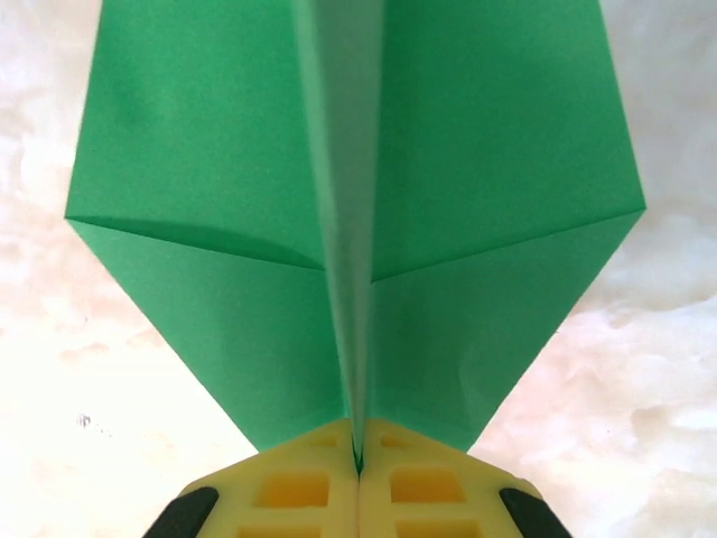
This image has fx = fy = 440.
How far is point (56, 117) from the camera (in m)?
0.131
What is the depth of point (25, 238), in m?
0.140
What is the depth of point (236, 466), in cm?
7.0
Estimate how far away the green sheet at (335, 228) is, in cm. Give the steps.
True span: about 16.2 cm
Endpoints: (76, 228), (629, 228)
Span in pixels = 629 - 76 = 553 px
Distance from the camera = focal length * true span / span in pixels = 440 * 16.2 / 553 = 12.9 cm
